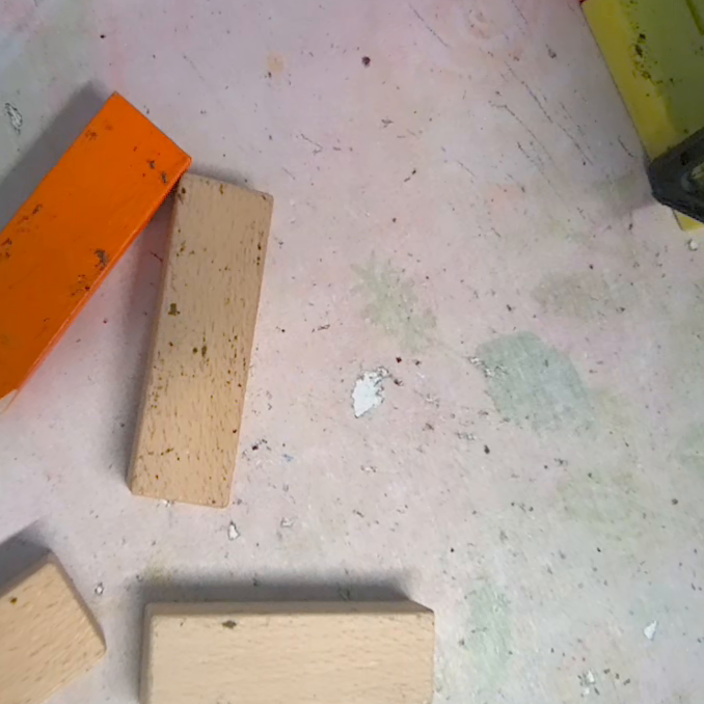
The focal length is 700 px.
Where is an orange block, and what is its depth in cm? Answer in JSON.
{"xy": [7, 310], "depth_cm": 19.0}
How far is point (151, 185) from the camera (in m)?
0.200
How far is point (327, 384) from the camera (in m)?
0.226
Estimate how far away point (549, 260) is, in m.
0.248
